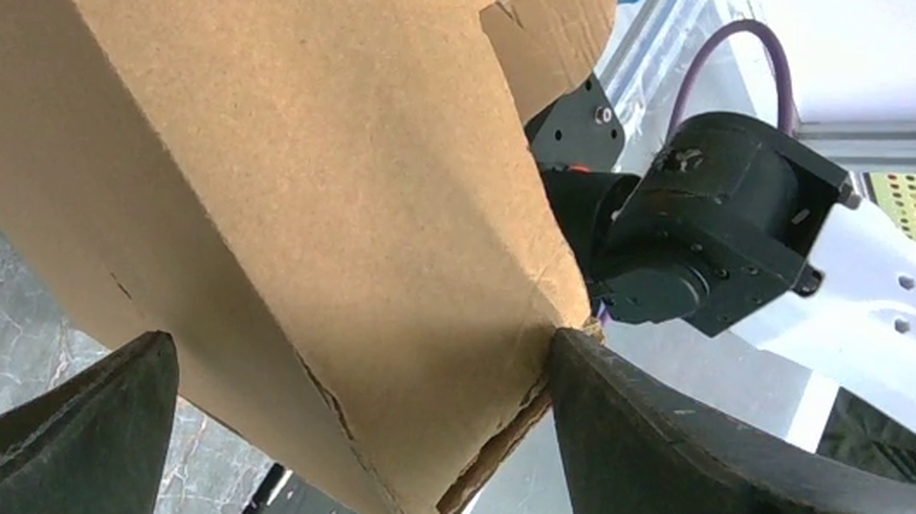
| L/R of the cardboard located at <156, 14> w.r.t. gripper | Left. |
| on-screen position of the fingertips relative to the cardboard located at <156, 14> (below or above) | Below. |
